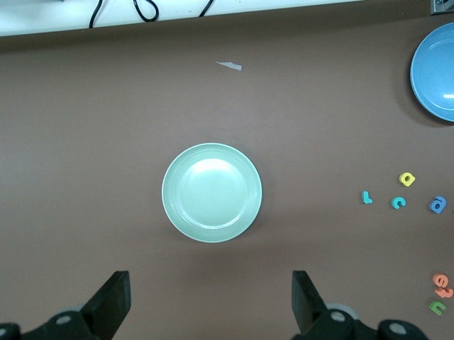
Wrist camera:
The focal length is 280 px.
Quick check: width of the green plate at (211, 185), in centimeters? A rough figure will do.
20 centimeters or so.

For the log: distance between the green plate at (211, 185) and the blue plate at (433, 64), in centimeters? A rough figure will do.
About 51 centimeters.

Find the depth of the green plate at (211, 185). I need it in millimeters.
About 563 millimeters from the camera.

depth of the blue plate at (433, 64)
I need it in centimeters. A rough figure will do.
About 55 centimeters.

